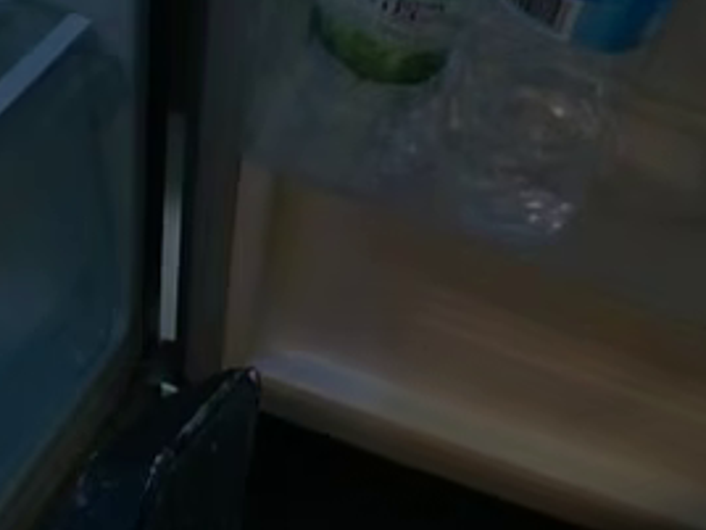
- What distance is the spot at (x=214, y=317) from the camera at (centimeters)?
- About 61.7 cm
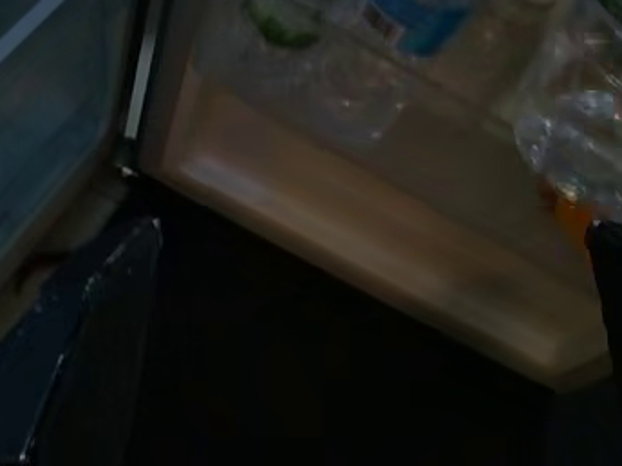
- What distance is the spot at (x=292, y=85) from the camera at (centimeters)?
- About 44.4 cm
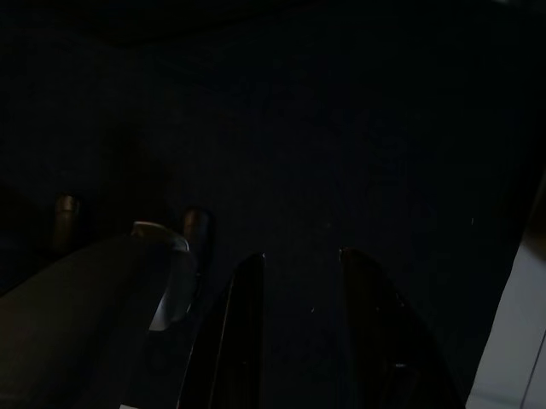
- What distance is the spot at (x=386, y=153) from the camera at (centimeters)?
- About 64.1 cm
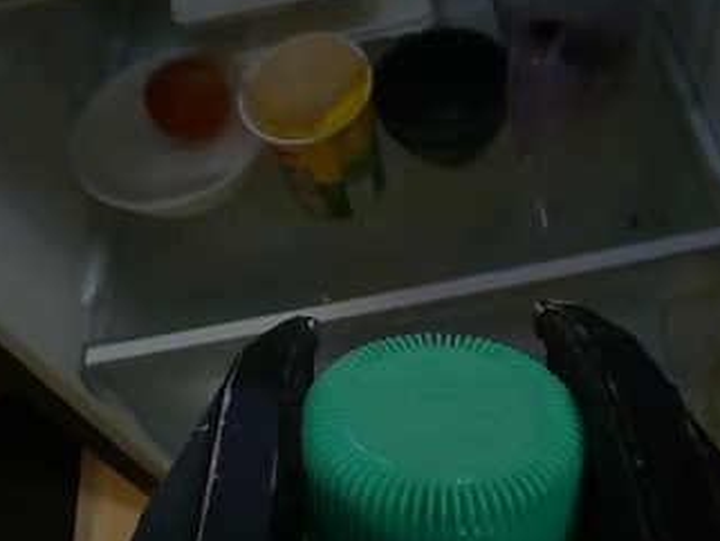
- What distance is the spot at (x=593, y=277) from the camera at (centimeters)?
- About 55.8 cm
